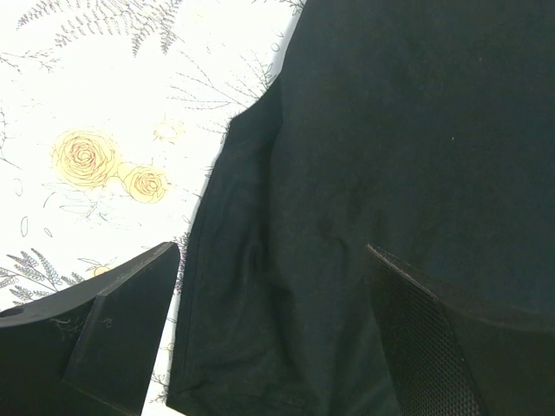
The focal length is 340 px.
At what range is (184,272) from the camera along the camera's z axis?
0.24 m

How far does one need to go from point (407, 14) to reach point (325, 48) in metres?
0.08

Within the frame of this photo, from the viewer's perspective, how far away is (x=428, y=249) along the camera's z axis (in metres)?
0.29

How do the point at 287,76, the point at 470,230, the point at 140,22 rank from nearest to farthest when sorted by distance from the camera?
the point at 140,22 → the point at 287,76 → the point at 470,230

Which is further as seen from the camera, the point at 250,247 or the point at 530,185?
the point at 530,185

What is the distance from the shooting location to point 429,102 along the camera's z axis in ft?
0.93

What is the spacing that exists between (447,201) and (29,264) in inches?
12.58

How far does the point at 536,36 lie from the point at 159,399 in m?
0.44

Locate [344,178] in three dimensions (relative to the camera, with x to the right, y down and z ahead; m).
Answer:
(0.058, -0.026, 0.265)

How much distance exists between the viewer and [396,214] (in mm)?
279

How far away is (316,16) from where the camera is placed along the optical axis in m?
0.25

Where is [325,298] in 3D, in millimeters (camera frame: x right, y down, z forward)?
(43, 69, 268)

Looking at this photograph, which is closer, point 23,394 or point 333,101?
point 23,394

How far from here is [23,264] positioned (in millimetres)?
212

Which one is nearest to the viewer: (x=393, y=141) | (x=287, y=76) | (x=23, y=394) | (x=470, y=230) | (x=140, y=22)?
(x=23, y=394)

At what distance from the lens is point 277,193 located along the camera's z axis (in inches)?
9.96

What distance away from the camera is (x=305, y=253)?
0.859ft

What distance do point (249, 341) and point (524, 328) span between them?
21.7 cm

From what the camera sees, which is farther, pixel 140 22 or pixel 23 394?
pixel 140 22

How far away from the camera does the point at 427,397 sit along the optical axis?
0.09 meters

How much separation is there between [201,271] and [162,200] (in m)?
0.06

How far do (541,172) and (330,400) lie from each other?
28.8 centimetres

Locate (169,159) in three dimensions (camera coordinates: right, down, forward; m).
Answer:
(-0.069, -0.035, 0.231)
